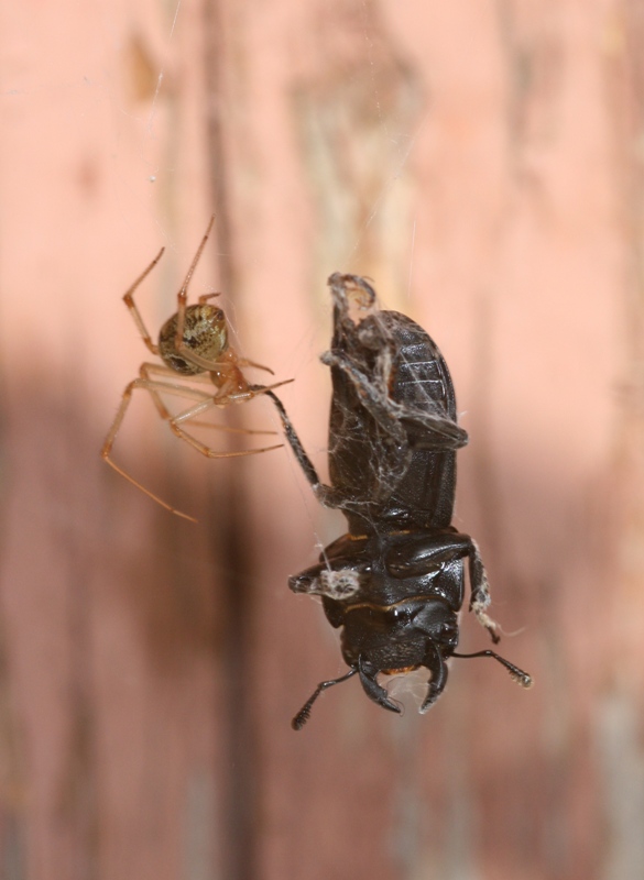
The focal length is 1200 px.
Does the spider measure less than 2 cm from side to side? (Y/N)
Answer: Y
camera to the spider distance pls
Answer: 6 cm
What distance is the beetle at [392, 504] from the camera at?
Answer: 5 cm
